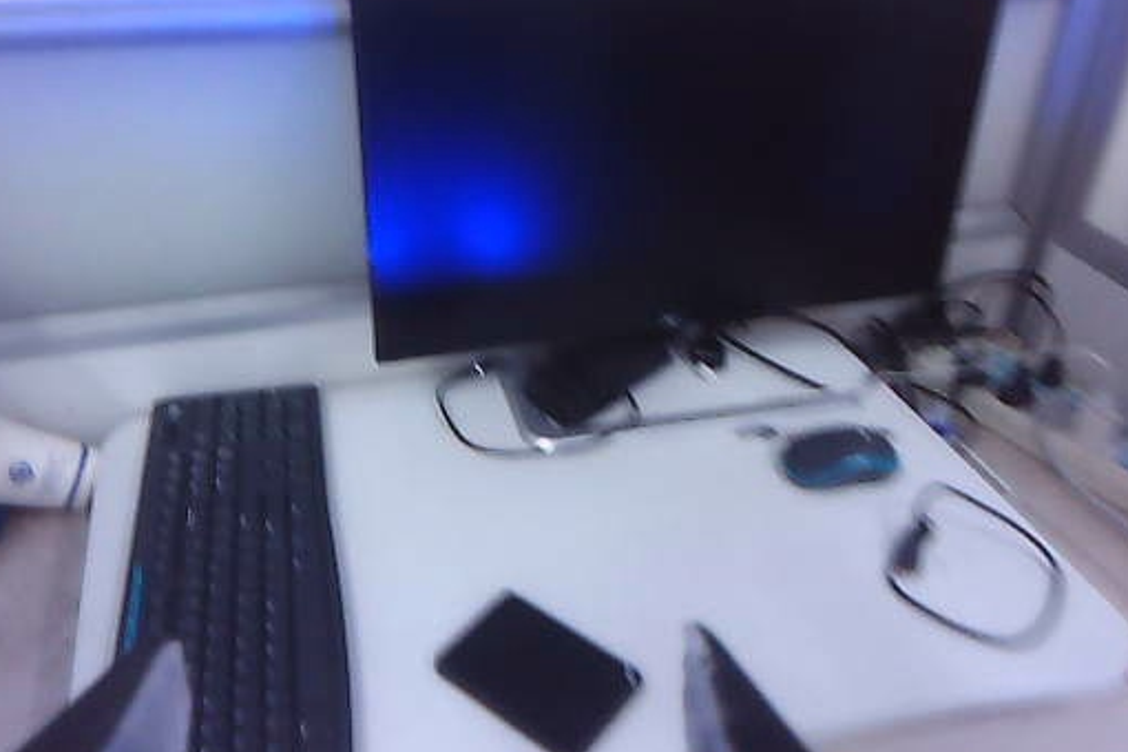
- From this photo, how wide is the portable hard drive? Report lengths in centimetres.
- 7.9 cm
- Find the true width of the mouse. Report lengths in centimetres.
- 5.1 cm
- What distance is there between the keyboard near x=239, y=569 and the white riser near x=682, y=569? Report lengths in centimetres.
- 32.7 cm
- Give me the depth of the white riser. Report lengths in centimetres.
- 76.4 cm
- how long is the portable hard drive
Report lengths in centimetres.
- 11.5 cm
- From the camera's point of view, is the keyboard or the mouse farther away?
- the mouse
